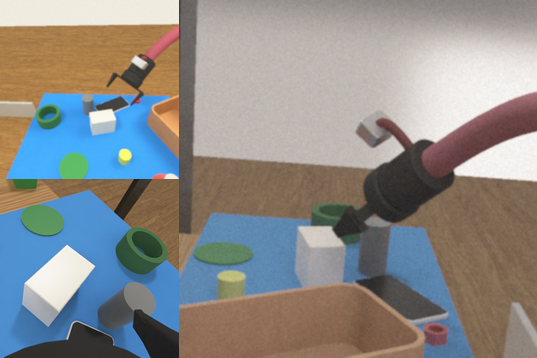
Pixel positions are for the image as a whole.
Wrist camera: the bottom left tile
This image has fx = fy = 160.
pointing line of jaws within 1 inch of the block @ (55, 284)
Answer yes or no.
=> Yes
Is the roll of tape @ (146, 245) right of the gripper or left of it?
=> I'm going with right.
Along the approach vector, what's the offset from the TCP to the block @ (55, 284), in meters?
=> Roughly 0.082 meters ahead of the tips.
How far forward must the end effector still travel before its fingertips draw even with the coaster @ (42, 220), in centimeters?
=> Close to 27.5 centimeters.
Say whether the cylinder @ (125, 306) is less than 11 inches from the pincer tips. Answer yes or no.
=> Yes
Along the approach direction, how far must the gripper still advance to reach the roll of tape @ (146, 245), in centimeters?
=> 28.1 centimeters.
